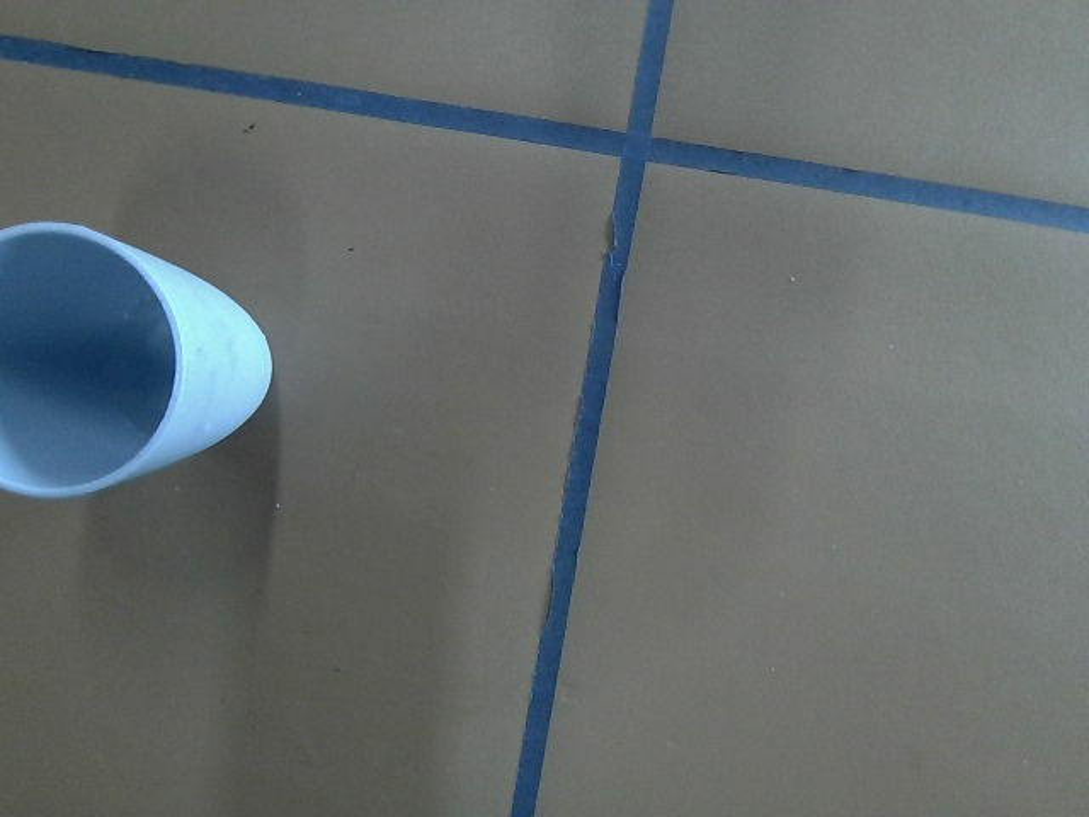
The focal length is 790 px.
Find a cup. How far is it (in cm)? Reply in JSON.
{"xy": [133, 365], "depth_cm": 32.0}
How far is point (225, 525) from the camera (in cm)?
33.2
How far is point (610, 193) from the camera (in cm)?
32.5
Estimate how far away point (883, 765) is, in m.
0.330
